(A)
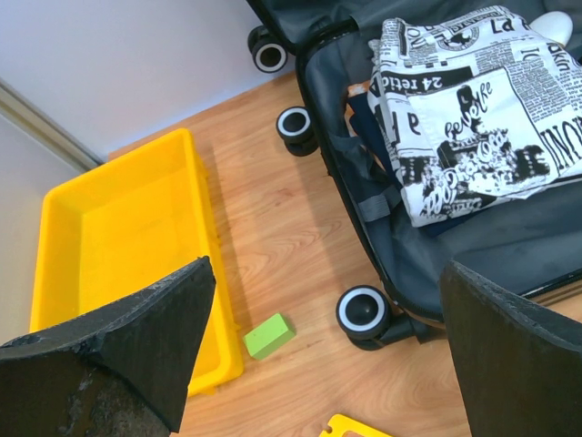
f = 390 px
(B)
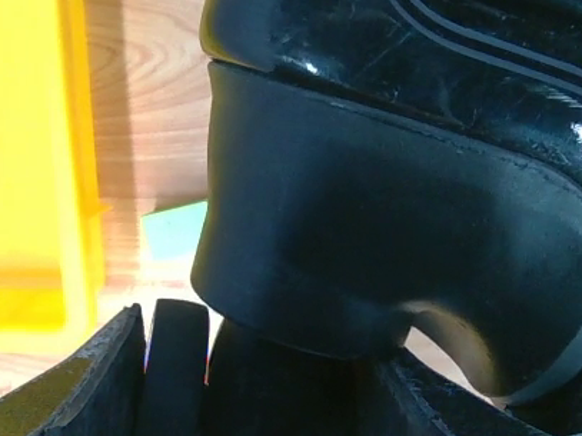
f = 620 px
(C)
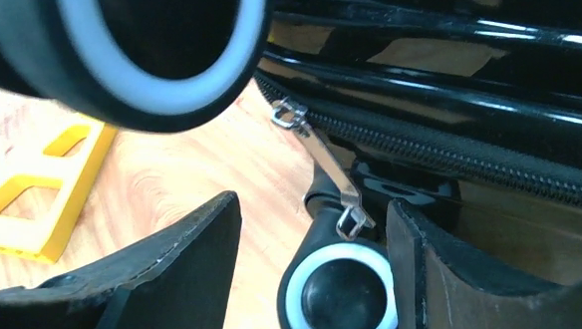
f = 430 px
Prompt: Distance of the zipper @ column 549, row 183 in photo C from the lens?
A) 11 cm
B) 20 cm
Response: A)

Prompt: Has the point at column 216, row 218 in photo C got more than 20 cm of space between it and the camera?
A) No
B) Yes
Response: A)

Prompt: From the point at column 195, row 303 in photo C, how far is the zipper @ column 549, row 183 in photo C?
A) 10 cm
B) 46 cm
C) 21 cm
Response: A)

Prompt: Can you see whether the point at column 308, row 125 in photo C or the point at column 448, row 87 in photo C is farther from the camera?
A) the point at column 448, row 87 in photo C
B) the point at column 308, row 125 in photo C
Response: B)

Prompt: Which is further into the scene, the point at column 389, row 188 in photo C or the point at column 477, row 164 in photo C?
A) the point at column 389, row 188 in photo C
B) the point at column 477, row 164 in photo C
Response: A)

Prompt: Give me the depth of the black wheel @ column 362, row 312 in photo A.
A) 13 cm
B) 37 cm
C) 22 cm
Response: B)

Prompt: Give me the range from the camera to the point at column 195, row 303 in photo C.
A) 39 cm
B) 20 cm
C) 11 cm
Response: C)

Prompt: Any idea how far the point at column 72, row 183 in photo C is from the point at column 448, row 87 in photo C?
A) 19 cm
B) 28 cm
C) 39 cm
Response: B)

